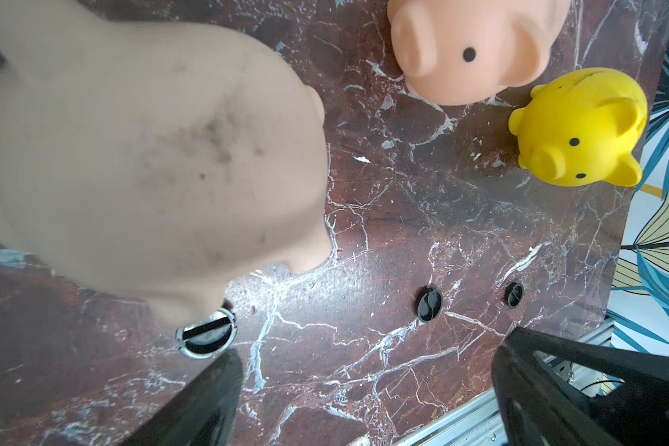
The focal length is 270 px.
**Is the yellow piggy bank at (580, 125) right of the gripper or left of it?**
Right.

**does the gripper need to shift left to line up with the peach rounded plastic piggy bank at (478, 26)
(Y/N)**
N.

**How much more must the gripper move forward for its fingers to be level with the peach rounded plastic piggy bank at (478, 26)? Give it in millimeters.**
About 107 mm.

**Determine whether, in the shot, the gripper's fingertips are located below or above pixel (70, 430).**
Above.

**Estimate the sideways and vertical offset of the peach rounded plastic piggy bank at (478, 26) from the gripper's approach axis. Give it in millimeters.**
Right 61 mm, up 106 mm.

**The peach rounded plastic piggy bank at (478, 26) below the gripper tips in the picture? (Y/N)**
N.

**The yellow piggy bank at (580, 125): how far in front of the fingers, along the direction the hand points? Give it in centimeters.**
About 18.3 cm.

